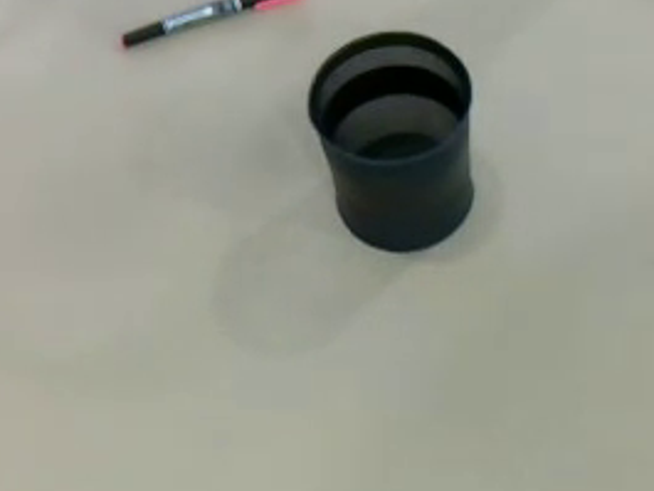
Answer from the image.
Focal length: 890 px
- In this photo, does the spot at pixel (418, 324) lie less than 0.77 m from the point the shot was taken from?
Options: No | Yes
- Yes
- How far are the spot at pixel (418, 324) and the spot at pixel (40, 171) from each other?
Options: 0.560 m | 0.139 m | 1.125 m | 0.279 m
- 0.279 m
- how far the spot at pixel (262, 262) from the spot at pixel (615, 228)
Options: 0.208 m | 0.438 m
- 0.208 m
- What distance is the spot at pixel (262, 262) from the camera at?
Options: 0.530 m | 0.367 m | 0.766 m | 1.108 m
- 0.530 m
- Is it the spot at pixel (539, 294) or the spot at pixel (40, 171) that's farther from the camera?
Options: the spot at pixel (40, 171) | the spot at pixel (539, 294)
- the spot at pixel (40, 171)
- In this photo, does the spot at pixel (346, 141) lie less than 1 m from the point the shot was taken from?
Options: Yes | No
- Yes
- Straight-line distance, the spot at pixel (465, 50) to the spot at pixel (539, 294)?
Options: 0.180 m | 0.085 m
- 0.180 m
